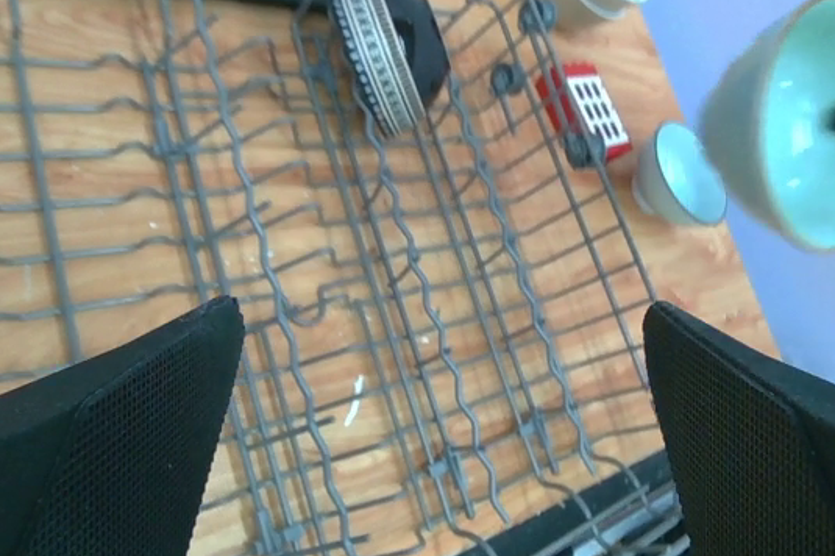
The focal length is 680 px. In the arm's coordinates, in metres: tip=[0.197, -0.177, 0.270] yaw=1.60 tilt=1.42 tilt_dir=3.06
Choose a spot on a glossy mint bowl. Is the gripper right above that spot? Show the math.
Glossy mint bowl: pixel (813, 180)
Spot straight below the gripper: (137, 472)
Error right in the picture: about 0.240 m
Error up in the picture: about 0.137 m
Picture right, in the arm's axes = (cos(yaw), sin(yaw)) = (cos(1.60), sin(1.60)) = (-0.029, 1.000)
Picture up, in the arm's axes = (-sin(yaw), cos(yaw)) = (-1.000, -0.029)
Move = error right * picture right + error up * picture up = 0.240 * (-0.029, 1.000) + 0.137 * (-1.000, -0.029) = (-0.144, 0.236) m
Goal = tip + move = (0.197, -0.177) + (-0.144, 0.236) = (0.053, 0.059) m
Distance to move = sqrt((-0.144)^2 + 0.236^2) = 0.276 m
Lined up (within 0.02 m)? 0.276 >= 0.02, so no
